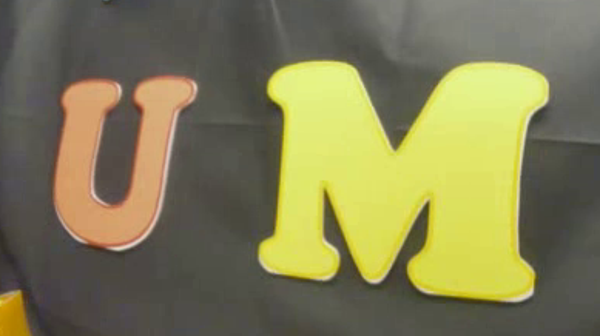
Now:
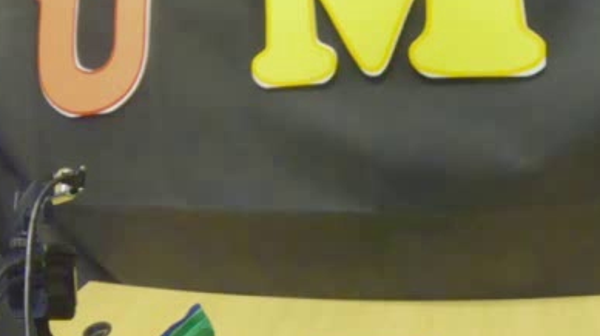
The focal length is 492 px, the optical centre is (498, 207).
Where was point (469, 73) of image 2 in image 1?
[462, 293]
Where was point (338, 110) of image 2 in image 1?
[337, 306]
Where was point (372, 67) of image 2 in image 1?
[372, 274]
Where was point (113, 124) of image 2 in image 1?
[121, 262]
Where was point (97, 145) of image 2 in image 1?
[103, 275]
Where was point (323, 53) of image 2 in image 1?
[327, 252]
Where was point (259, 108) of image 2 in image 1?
[263, 288]
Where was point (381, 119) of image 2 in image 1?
[376, 323]
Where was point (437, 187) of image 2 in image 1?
out of view
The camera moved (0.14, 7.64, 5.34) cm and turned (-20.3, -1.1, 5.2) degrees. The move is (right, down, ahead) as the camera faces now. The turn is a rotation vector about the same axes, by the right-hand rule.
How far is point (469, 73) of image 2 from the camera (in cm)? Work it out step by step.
Match in image 1: (462, 293)
Lens distortion: too large to triangulate
Depth by eye ~ 51.9 cm
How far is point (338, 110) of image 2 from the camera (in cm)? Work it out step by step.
Match in image 1: (337, 306)
Lens distortion: too large to triangulate
Depth by eye ~ 54.4 cm
